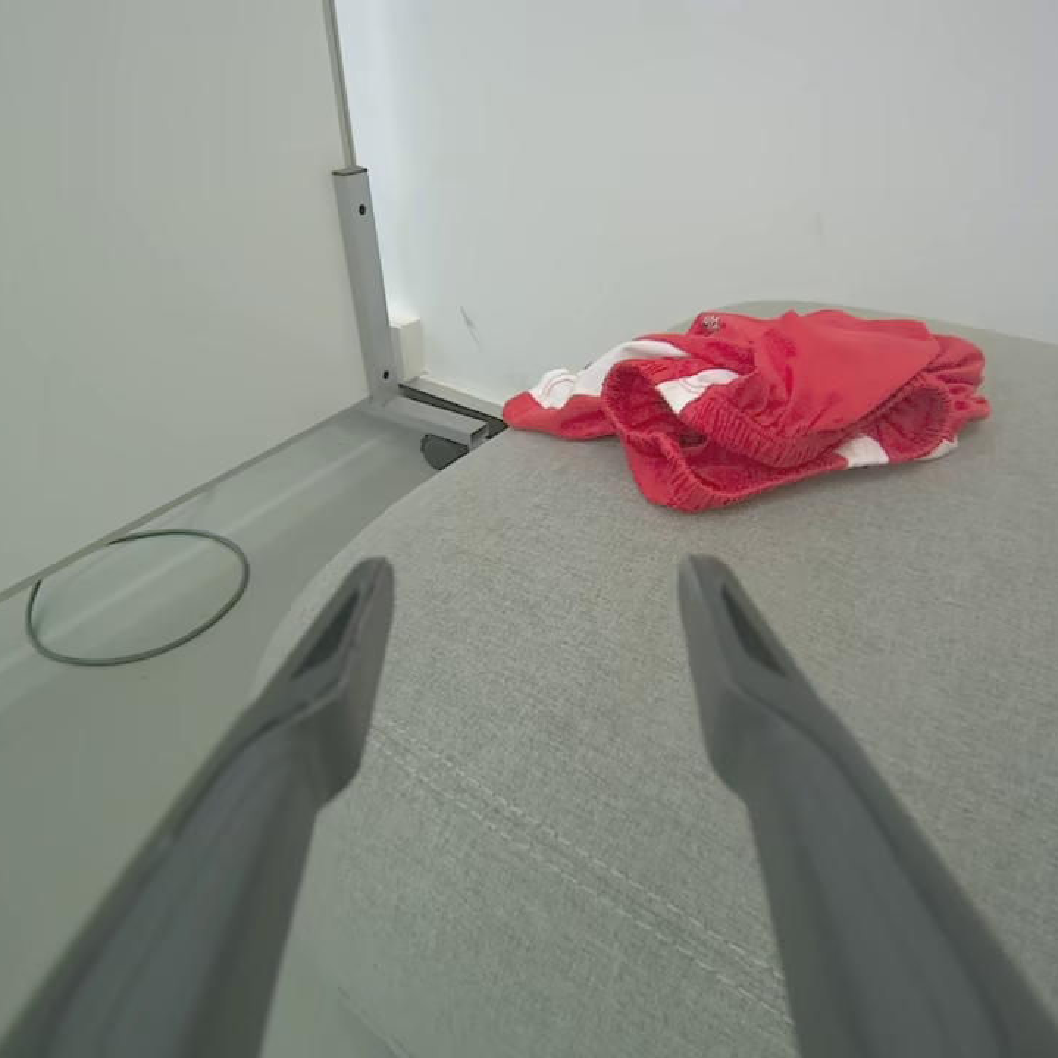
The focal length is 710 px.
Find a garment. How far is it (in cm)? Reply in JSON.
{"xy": [751, 401], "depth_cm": 28.4}
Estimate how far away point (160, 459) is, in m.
0.772
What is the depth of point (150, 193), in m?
0.688
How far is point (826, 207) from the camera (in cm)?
66.0
